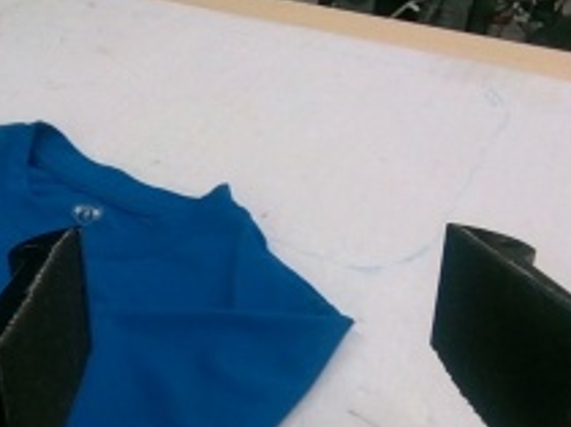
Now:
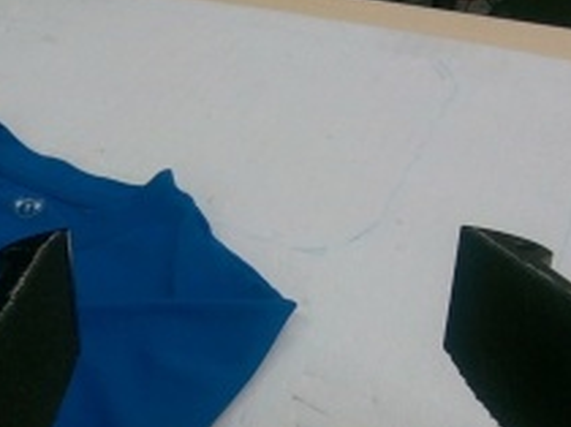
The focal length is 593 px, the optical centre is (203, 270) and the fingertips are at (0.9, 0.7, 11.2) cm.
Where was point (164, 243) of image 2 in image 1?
[222, 255]
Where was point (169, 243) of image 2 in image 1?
[228, 256]
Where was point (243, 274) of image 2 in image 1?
[301, 289]
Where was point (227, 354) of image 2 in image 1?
[284, 367]
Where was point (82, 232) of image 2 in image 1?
[139, 240]
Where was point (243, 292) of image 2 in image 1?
[300, 307]
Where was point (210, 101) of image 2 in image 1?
[263, 119]
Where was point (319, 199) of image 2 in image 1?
[373, 220]
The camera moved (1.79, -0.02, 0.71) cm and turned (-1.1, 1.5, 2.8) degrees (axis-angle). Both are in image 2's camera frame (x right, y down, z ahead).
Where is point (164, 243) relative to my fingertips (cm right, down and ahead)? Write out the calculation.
In image 1: (222, 255)
Lens distortion: small
Without the rotation = (222, 255) rotated by (1.1, -1.5, -2.8) degrees = (205, 243)
Parallax in x = 205 - 164 = 41 px
Pixels from centre = 205 - 203 = 2 px
Depth = (focal length · move right - pixels from centre · move ahead) / parallax = (593 · 1.79 - 2 · 0.71) / 41 = (1061.47 - 1.42) / 41 = 1060.05 / 41 = 25.9 cm
Right of the camera = (x - centre x) · depth / focal length = (164 - 203) · 25.9 / 593 = -1.7 cm
Down from the camera = (y - centre y) · depth / focal length = (243 - 270) · 25.9 / 593 = -1.2 cm
From the fingertips = (right, down, depth) - fingertips = (-1.7, -1.2, 25.9) - (0.9, 0.7, 11.2) = (-2.6, -1.9, 14.7) cm
Between the fingers? no
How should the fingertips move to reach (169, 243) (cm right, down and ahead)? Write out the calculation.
In image 1: (228, 256)
Lens distortion: small
Without the rotation = (228, 256) rotated by (1.1, -1.5, -2.8) degrees = (211, 244)
Parallax in x = 211 - 169 = 42 px
Pixels from centre = 211 - 203 = 8 px
Depth = (focal length · move right - pixels from centre · move ahead) / parallax = (593 · 1.79 - 8 · 0.71) / 42 = (1061.47 - 5.68) / 42 = 1055.79 / 42 = 25.1 cm
Right of the camera = (x - centre x) · depth / focal length = (169 - 203) · 25.1 / 593 = -1.4 cm
Down from the camera = (y - centre y) · depth / focal length = (243 - 270) · 25.1 / 593 = -1.1 cm
From the fingertips = (right, down, depth) - fingertips = (-1.4, -1.1, 25.1) - (0.9, 0.7, 11.2) = (-2.3, -1.8, 13.9) cm
Between the fingers? no
